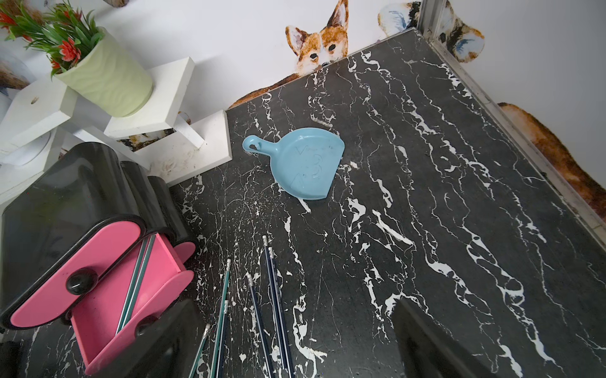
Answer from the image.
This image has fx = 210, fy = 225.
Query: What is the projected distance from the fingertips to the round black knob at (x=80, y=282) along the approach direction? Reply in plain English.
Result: Approx. 129 mm.
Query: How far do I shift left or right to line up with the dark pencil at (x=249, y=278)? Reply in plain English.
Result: About 79 mm left, I think.
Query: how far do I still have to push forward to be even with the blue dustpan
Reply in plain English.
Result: I'd say 355 mm.
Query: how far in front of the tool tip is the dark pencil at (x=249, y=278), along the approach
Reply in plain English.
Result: That'd be 201 mm.
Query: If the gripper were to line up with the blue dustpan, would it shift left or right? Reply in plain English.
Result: Easy: right.
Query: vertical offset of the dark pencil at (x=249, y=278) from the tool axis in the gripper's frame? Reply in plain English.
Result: It's 201 mm down.
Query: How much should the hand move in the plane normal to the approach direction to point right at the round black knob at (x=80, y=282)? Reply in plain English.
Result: It's 275 mm left and 131 mm down.
